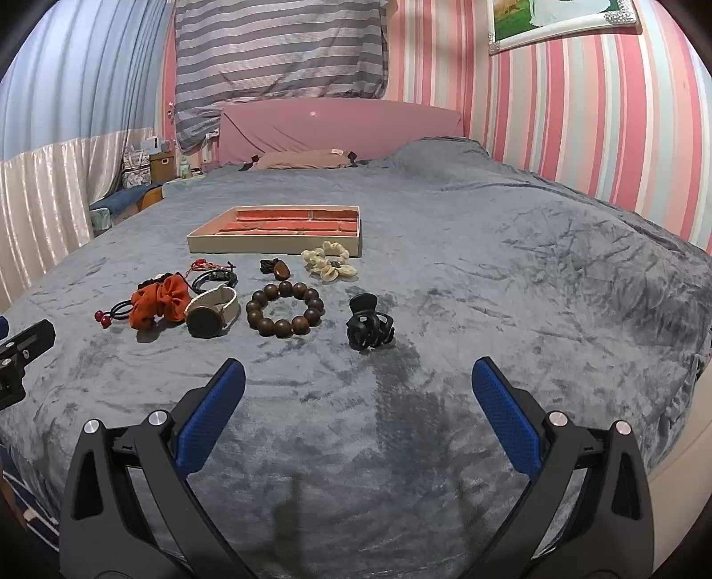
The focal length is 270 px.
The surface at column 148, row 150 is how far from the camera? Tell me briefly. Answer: I'd estimate 1.592 m.
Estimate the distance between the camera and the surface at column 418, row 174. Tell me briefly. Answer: Its depth is about 1.302 m.
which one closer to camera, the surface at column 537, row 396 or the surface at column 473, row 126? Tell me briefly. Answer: It's the surface at column 537, row 396.
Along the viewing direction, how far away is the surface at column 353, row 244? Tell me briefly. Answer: Around 0.463 m.
